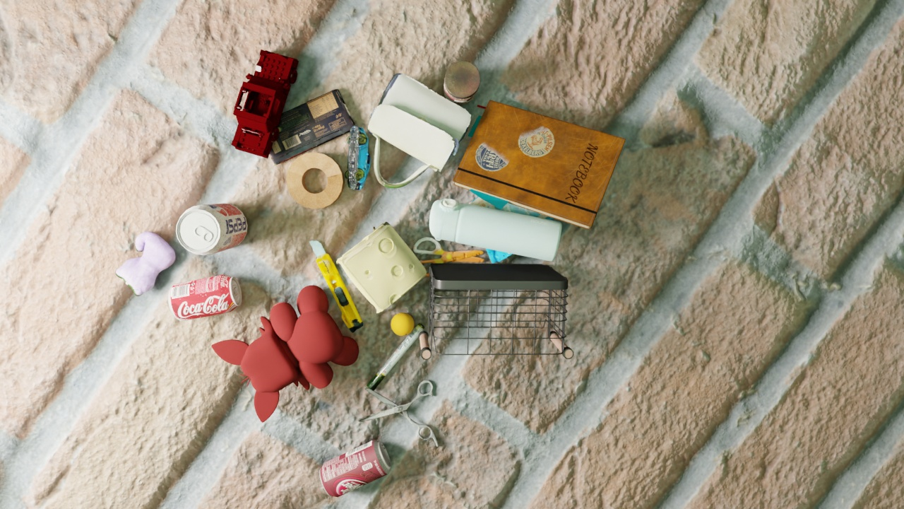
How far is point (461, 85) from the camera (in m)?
1.018
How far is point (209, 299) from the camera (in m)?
1.056
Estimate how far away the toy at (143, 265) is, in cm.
109.3
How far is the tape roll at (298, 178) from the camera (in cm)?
109.2
